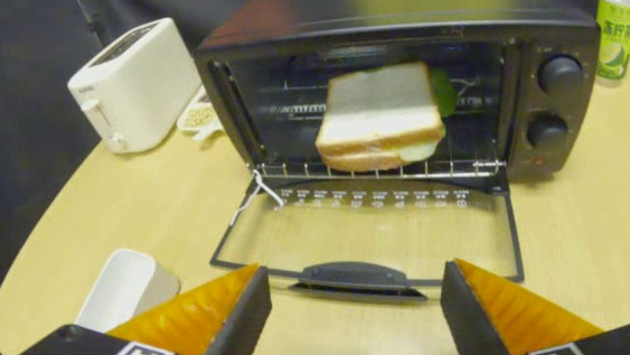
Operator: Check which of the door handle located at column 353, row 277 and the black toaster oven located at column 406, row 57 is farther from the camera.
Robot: The black toaster oven.
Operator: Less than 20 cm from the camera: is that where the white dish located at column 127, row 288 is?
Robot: No.
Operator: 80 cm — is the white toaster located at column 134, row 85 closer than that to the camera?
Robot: Yes.
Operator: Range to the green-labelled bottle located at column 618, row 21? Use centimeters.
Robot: 30.1 cm.
